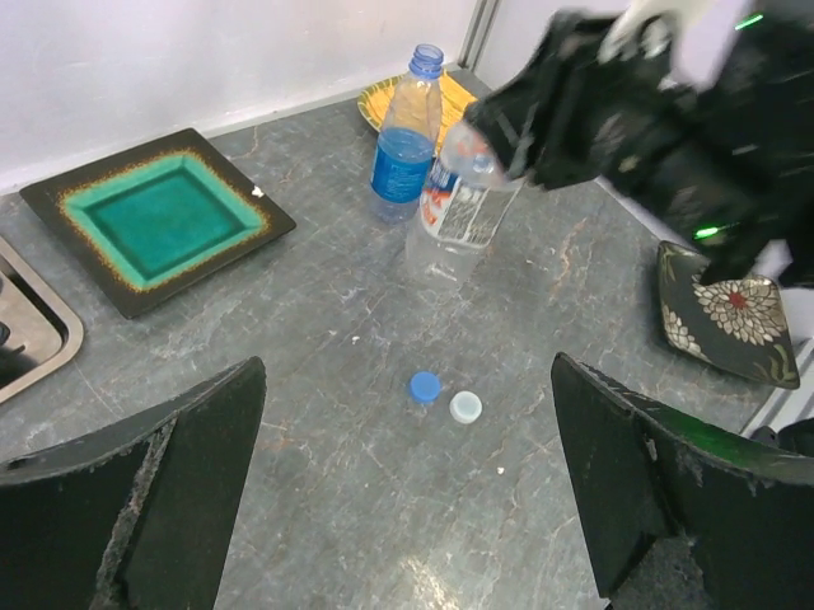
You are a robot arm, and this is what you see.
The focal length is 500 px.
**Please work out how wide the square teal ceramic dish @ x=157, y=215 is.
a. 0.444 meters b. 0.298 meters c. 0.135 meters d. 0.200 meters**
d

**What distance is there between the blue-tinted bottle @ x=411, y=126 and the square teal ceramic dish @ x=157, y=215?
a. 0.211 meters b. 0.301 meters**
b

